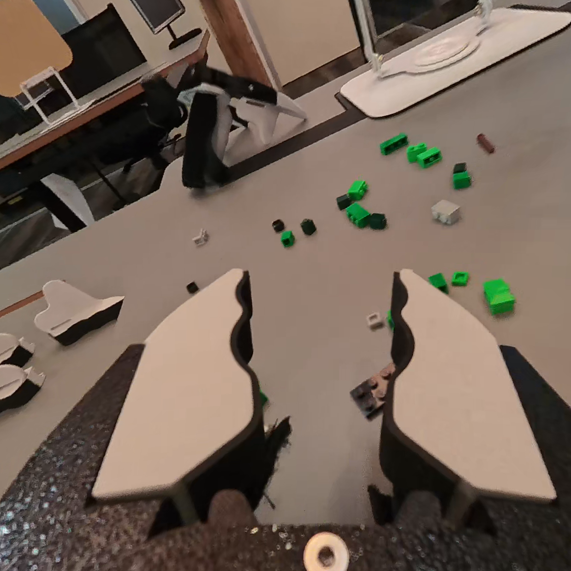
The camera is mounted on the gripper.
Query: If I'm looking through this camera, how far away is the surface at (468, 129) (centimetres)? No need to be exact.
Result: 31 centimetres
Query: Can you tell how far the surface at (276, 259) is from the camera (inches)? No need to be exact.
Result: 12 inches
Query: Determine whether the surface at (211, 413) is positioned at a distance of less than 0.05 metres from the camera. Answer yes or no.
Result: No
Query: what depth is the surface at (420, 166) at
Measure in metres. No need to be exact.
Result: 0.30 metres
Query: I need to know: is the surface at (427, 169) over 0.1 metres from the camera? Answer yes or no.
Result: Yes
